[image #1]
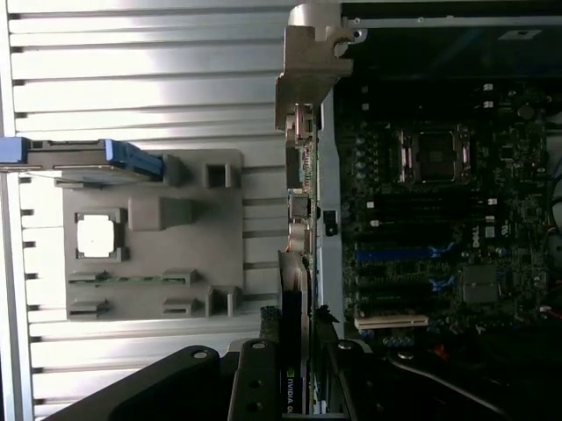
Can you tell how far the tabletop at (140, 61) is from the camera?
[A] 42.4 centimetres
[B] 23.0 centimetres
A
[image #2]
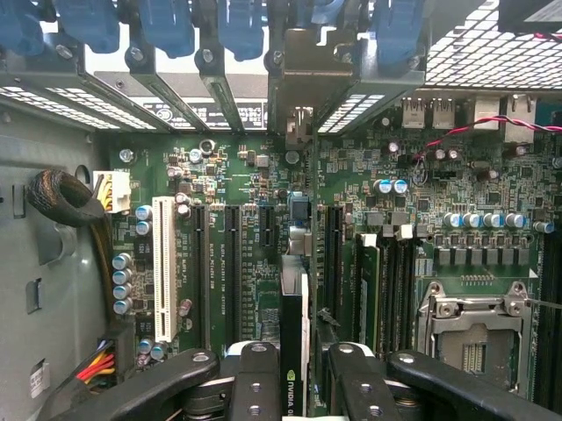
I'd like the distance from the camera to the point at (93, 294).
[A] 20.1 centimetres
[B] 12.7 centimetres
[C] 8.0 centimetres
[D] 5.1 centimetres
A
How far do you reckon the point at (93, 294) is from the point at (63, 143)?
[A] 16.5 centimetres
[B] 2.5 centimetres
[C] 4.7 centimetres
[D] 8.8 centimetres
D
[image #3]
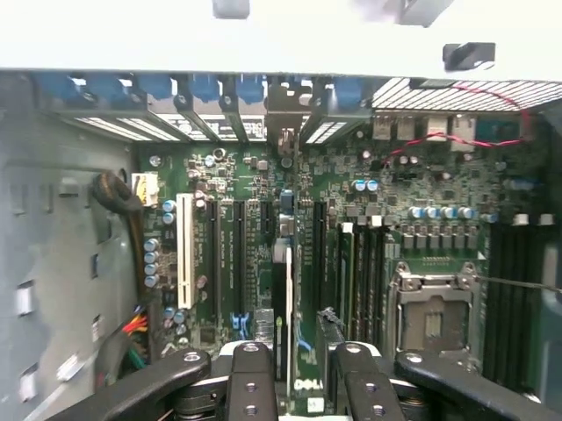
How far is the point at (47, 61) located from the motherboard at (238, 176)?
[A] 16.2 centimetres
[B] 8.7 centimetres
A
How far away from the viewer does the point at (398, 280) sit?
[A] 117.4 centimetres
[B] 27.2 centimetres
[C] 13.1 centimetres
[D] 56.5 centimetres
B
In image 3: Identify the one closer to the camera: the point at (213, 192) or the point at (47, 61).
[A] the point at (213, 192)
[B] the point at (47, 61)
B
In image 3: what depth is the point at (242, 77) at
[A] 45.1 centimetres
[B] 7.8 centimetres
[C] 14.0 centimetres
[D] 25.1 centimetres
C
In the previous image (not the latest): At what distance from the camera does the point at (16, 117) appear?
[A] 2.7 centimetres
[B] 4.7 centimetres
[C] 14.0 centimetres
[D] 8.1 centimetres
C
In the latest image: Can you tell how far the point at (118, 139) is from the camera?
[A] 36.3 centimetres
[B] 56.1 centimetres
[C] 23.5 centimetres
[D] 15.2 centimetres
C
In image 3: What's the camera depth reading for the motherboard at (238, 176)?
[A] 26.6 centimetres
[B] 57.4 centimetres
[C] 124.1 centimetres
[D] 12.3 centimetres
A
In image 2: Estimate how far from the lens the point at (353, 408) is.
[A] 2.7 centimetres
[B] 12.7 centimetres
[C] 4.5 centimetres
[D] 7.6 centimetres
D
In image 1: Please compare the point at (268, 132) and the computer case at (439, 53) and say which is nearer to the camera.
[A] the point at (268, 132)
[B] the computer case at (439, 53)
B
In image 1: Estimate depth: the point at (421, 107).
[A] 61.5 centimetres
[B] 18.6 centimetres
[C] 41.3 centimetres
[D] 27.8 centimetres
C
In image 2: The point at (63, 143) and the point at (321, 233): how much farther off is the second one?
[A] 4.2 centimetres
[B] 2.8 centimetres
A
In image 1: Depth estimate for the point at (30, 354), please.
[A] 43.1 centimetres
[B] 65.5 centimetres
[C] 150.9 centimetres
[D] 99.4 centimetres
A
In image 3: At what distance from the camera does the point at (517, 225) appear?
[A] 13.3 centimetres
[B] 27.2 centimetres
B
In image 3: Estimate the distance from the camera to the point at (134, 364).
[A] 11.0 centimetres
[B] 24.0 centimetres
B
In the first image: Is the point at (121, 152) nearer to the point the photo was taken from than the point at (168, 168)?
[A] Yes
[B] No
A
